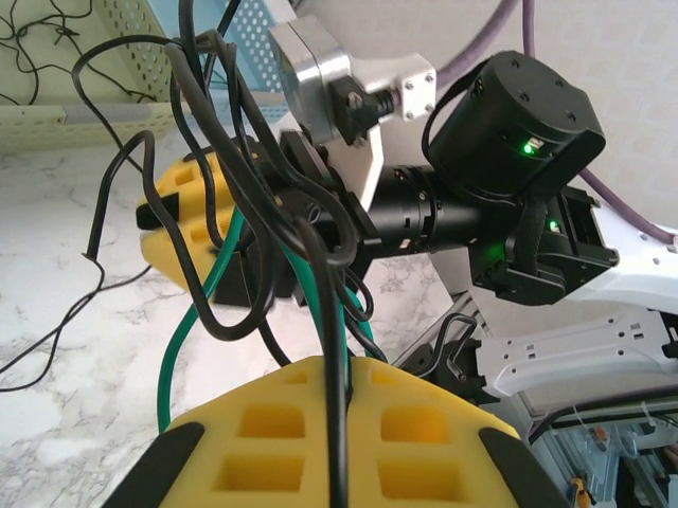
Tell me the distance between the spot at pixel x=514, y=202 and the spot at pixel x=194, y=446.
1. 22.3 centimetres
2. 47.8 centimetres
1. 22.3 centimetres
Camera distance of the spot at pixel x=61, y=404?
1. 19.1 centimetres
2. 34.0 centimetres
2. 34.0 centimetres
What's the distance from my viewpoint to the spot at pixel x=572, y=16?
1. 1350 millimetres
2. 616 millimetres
2. 616 millimetres
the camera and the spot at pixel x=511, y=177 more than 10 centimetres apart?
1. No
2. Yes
2. Yes
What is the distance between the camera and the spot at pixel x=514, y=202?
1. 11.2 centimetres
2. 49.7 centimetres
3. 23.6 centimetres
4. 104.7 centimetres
3. 23.6 centimetres
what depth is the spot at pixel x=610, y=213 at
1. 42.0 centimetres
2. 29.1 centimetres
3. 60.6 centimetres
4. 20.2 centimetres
2. 29.1 centimetres
